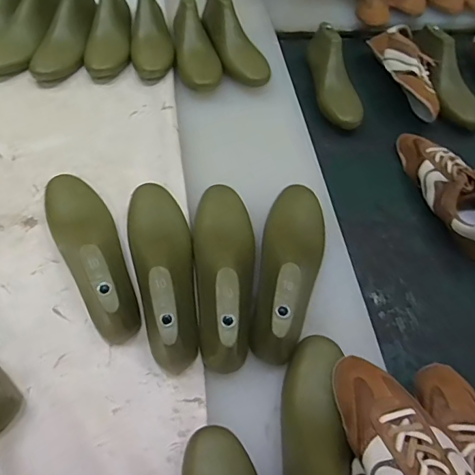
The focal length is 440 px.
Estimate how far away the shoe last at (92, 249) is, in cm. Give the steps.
Edge pixels: (58, 175), (134, 335)
Real span ~ 24.0 cm
Span in the image = sqrt((134 - 58)**2 + (335 - 175)**2) = 177 px
Depth = focal length * real span / span in the image = 440 * 24.0 / 177 = 59.7 cm
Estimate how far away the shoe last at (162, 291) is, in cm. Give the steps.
Edge pixels: (146, 183), (184, 370)
Real span ~ 25.1 cm
Span in the image = sqrt((184 - 146)**2 + (370 - 183)**2) = 191 px
Depth = focal length * real span / span in the image = 440 * 25.1 / 191 = 57.8 cm
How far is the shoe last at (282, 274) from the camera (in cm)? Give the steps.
Edge pixels: (301, 185), (275, 365)
Real span ~ 24.4 cm
Span in the image = sqrt((301 - 275)**2 + (365 - 185)**2) = 182 px
Depth = focal length * real span / span in the image = 440 * 24.4 / 182 = 59.0 cm
